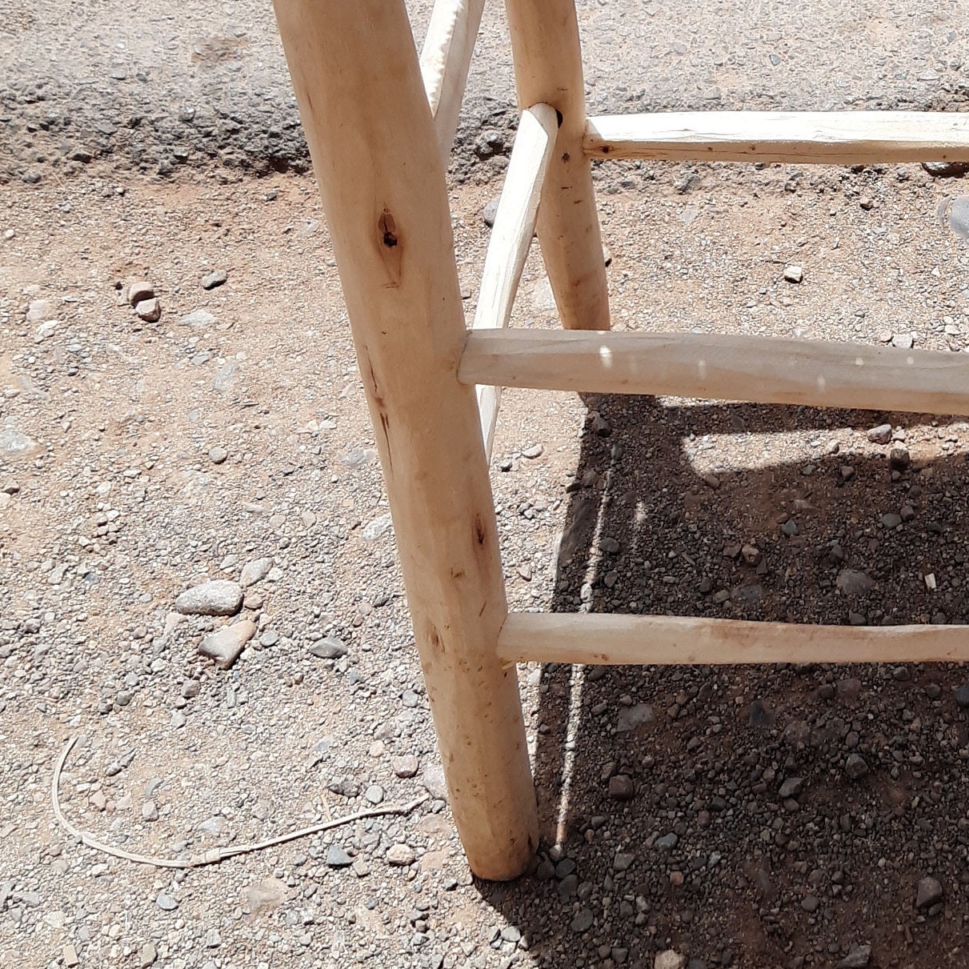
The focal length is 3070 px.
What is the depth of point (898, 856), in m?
1.42
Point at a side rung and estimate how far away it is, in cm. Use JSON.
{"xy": [861, 378], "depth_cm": 124.8}
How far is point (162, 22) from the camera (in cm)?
186.9
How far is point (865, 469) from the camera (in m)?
1.63
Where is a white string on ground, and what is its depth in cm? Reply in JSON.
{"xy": [230, 846], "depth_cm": 142.2}
